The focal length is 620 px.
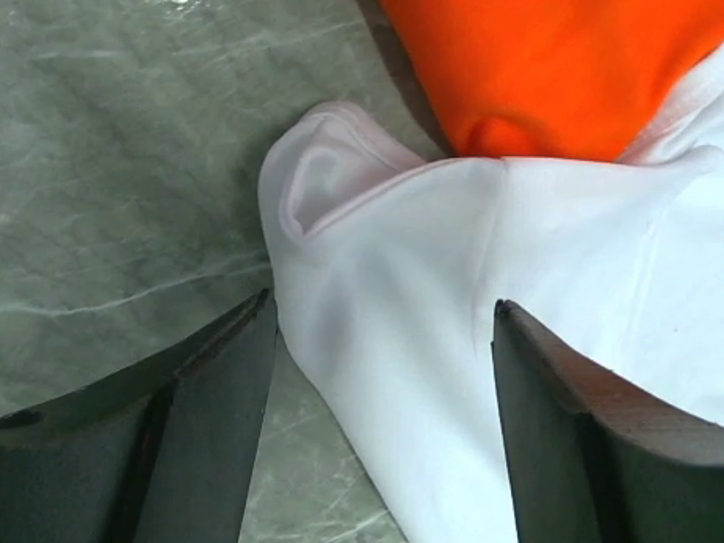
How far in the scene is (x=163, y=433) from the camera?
0.286 feet

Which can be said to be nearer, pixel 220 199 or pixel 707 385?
pixel 220 199

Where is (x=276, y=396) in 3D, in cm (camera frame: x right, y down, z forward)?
(-3.0, 4.4, 22.3)

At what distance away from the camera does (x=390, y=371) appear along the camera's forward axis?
231 mm

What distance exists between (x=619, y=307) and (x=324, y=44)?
19.0 cm

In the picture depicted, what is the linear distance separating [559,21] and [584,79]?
0.073 feet

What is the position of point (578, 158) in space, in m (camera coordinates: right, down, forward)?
(0.073, -0.038, 0.203)

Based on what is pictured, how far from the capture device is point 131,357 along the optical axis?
19.5 cm

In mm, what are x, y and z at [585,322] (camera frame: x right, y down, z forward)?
(102, 23, 275)

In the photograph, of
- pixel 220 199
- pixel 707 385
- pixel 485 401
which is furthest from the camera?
pixel 707 385

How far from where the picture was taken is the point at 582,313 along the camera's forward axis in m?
0.269

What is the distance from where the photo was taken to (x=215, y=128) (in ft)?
0.586

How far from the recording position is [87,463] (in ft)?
0.224

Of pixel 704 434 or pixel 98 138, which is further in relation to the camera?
pixel 98 138

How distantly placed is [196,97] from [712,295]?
0.929 feet

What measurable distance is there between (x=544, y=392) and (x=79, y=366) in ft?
0.481

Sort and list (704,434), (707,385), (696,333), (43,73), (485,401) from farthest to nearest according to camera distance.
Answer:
(707,385) > (696,333) > (485,401) > (43,73) > (704,434)

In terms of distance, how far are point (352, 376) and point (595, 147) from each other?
0.116 meters

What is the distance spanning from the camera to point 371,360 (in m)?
0.222

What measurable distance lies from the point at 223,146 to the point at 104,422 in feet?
0.385

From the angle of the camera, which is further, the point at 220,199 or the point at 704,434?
the point at 220,199

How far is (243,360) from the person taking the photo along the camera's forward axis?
0.412ft

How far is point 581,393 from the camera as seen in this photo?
0.288 ft
